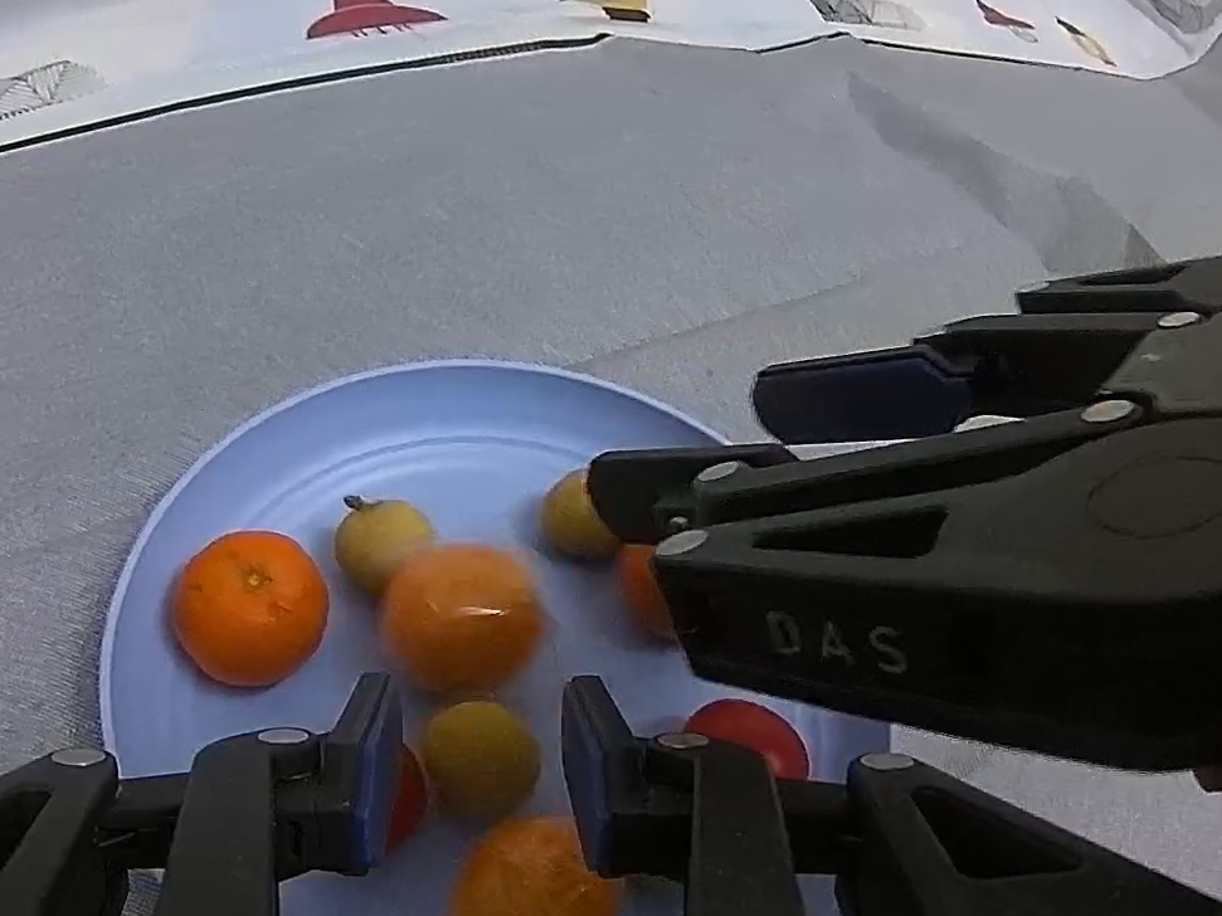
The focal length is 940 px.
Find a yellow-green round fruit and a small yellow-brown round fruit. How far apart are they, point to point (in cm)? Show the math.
Yellow-green round fruit: at (563, 534), depth ≈ 26.2 cm
Small yellow-brown round fruit: at (381, 534), depth ≈ 24.3 cm
Gap in the image plane ≈ 4.8 cm
Depth gap = 26.2 - 24.3 = 1.9 cm
Total distance = √(gap in the image plane² + depth gap²) = √(4.8² + 1.9²) = 5.2 cm
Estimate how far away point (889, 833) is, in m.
0.080
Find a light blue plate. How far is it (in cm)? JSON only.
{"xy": [472, 443], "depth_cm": 28.1}
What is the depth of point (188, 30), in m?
0.431
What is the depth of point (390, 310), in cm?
32.6
